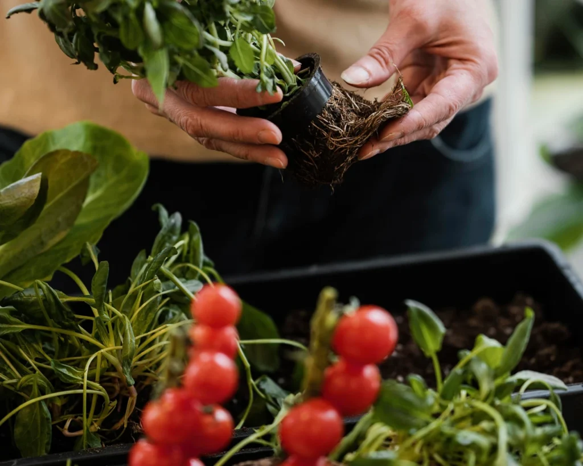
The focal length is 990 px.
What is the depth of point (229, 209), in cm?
82.3
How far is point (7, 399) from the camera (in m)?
0.55
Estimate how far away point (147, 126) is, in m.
0.76
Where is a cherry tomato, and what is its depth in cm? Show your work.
Pixel: (365, 335)
Opposite edges: (332, 347), (396, 325)
Apparent size = sqrt((396 - 332)^2 + (347 - 325)^2) = 68 px
Physical size: about 2.8 cm
Distance from the camera = focal length * physical size / apparent size = 990 * 2.8 / 68 = 40.8 cm
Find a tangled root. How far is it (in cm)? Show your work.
Pixel: (341, 133)
Opposite edges: (294, 176), (401, 82)
Apparent size = sqrt((401 - 294)^2 + (176 - 82)^2) = 142 px
Physical size: about 8.4 cm
Distance from the camera = focal length * physical size / apparent size = 990 * 8.4 / 142 = 58.6 cm
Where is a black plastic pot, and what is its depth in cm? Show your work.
Pixel: (297, 102)
Opposite edges: (277, 127), (323, 72)
Apparent size = sqrt((323 - 277)^2 + (127 - 72)^2) = 72 px
Physical size: about 4.1 cm
Distance from the camera = focal length * physical size / apparent size = 990 * 4.1 / 72 = 56.4 cm
